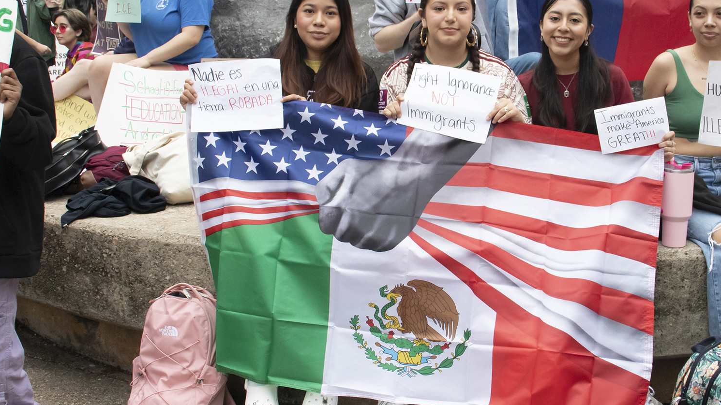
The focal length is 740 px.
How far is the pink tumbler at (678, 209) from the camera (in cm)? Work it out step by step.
Endpoints: (679, 163), (674, 247)
Physical size ~ 33.7 cm
Size in pixels = sqrt((679 - 674)**2 + (247 - 163)**2) = 84 px
Distance from the camera = focal length * physical size / size in pixels = 740 * 33.7 / 84 = 296.9 cm
